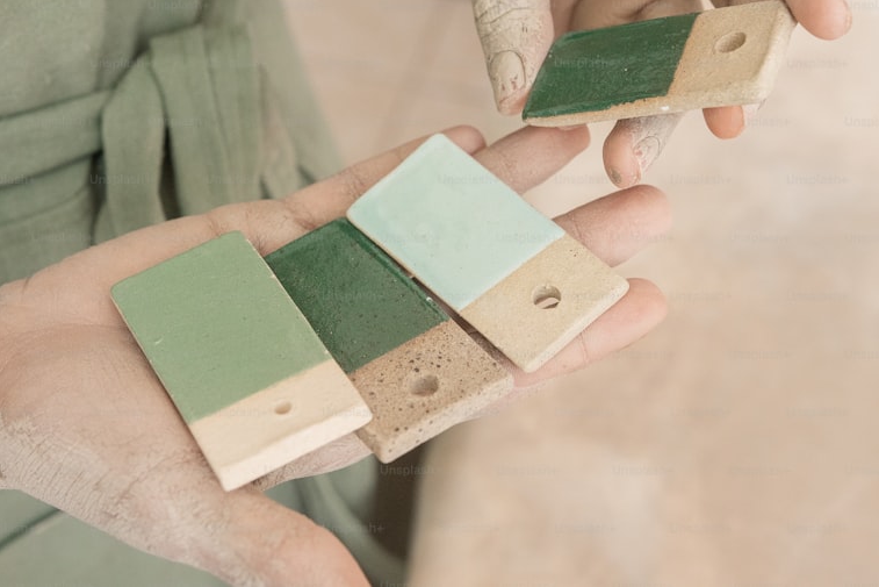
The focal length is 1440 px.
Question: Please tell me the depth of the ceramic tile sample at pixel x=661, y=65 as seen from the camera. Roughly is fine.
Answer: 41 centimetres

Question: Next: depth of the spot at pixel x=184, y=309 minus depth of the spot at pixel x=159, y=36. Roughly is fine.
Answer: -8 centimetres

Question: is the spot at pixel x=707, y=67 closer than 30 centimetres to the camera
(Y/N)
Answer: N

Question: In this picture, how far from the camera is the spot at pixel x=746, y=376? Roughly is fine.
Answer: 53 centimetres

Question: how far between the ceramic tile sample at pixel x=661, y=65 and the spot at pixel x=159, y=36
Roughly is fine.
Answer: 17 centimetres

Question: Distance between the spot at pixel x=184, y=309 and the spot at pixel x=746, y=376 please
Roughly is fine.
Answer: 23 centimetres

